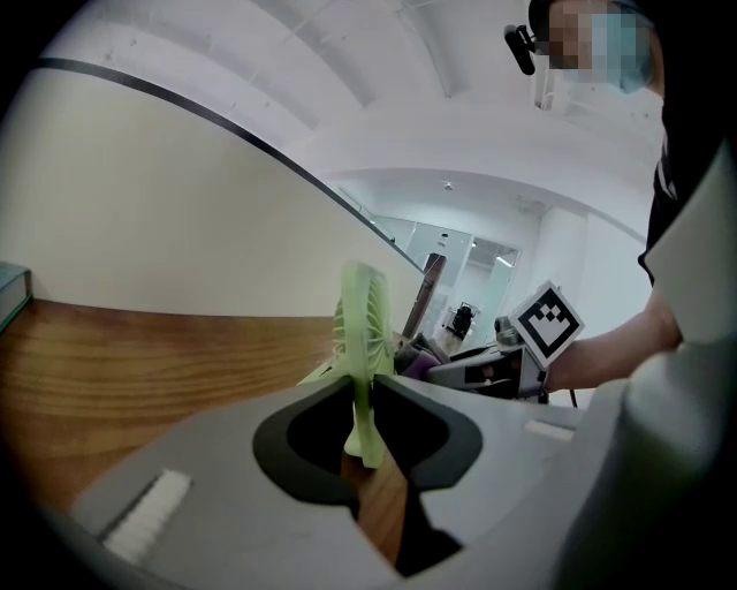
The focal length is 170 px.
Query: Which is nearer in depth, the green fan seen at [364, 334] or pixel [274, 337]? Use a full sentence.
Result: Between pixel [274, 337] and the green fan seen at [364, 334], the nearer to the camera turns out to be the green fan seen at [364, 334].
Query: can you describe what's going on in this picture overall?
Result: a gripper with black fingertips is holding a light green plastic object over a wooden surface. someone in dark clothes and a face mask is on the right, with another device carrying a black and white marker near their arm. behind them is a bright white room with glass partitions.
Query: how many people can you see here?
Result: just one
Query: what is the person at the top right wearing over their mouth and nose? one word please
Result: mask
